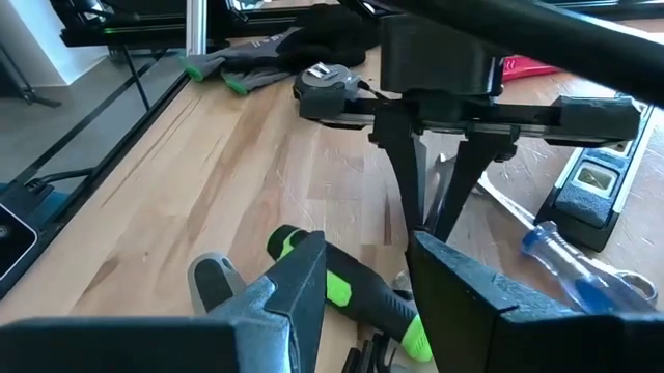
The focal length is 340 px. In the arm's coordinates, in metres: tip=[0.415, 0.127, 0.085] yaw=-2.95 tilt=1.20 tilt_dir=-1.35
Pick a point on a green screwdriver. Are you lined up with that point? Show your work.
Green screwdriver: at (360, 295)
Where the gripper would land if lowered straight down: (374, 352)
Error right in the image ≈ -0.005 m
Error up in the image ≈ 0.022 m
Image right, in the arm's axes = (cos(yaw), sin(yaw)) = (cos(-2.95), sin(-2.95)) = (-0.982, -0.190)
Image up, in the arm's axes = (-sin(yaw), cos(yaw)) = (0.190, -0.982)
Move = error right × image right + error up × image up = -0.005 × (-0.982, -0.190) + 0.022 × (0.190, -0.982) = (0.009, -0.021) m
Target = tip + move = (0.415, 0.127) + (0.009, -0.021) = (0.424, 0.106) m
Distance to move = √(0.009² + (-0.021)²) = 0.023 m
Lined up (within 0.02 m)? 0.023 ≥ 0.02, so no
